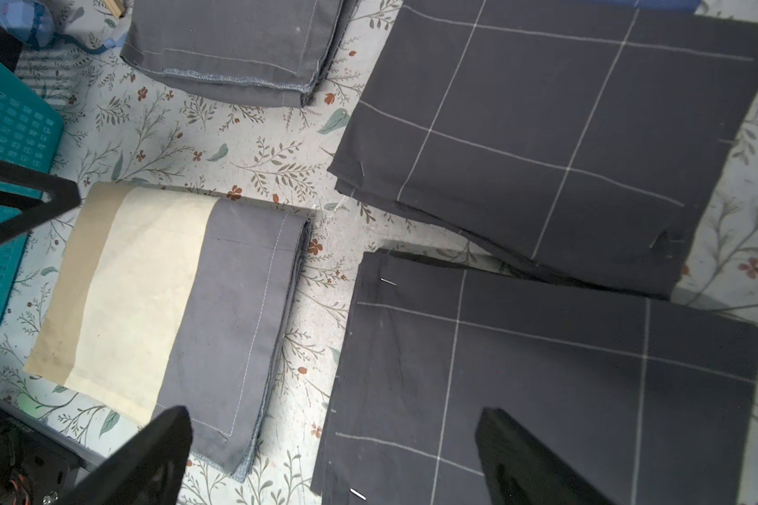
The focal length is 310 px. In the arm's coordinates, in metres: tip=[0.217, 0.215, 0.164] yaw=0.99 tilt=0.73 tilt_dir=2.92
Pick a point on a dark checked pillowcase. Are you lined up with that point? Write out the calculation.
Dark checked pillowcase: pixel (545, 121)
Going straight down, the gripper lands at: (395, 366)
Offset right in the picture ≈ 0.112 m
Offset up in the picture ≈ 0.159 m
Picture right, in the arm's axes = (cos(yaw), sin(yaw)) = (cos(0.99), sin(0.99)) = (0.549, 0.836)
Picture up, in the arm's axes = (-sin(yaw), cos(yaw)) = (-0.836, 0.549)
Move = offset right × picture right + offset up × picture up = 0.112 × (0.549, 0.836) + 0.159 × (-0.836, 0.549) = (-0.071, 0.181) m
New position = tip + move = (0.217, 0.215) + (-0.071, 0.181) = (0.146, 0.396) m
Distance to move = √((-0.071)² + 0.181²) = 0.194 m
Lined up (within 0.02 m)? 0.194 ≥ 0.02, so no
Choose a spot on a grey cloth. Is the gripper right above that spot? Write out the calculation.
Grey cloth: pixel (220, 370)
Going straight down, the gripper lands at: (395, 366)
Offset right in the picture ≈ -0.150 m
Offset up in the picture ≈ -0.009 m
Picture right, in the arm's axes = (cos(yaw), sin(yaw)) = (cos(0.99), sin(0.99)) = (0.549, 0.836)
Picture up, in the arm's axes = (-sin(yaw), cos(yaw)) = (-0.836, 0.549)
Move = offset right × picture right + offset up × picture up = -0.150 × (0.549, 0.836) + (-0.009) × (-0.836, 0.549) = (-0.075, -0.130) m
New position = tip + move = (0.217, 0.215) + (-0.075, -0.130) = (0.142, 0.085) m
Distance to move = √((-0.075)² + (-0.130)²) = 0.150 m
Lined up (within 0.02 m)? 0.150 ≥ 0.02, so no
